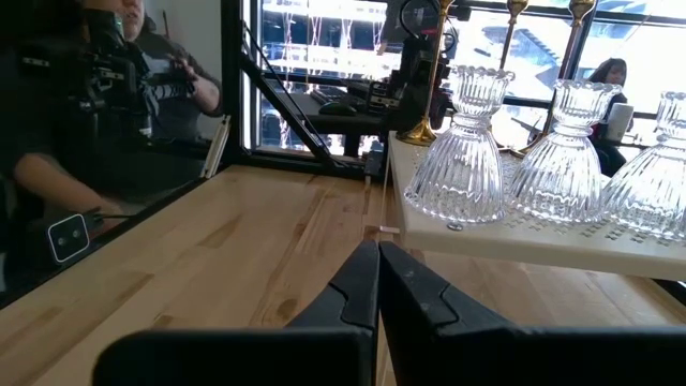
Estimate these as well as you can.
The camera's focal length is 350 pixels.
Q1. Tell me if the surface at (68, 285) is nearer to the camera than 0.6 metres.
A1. yes

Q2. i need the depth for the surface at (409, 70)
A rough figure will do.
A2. about 0.57 metres

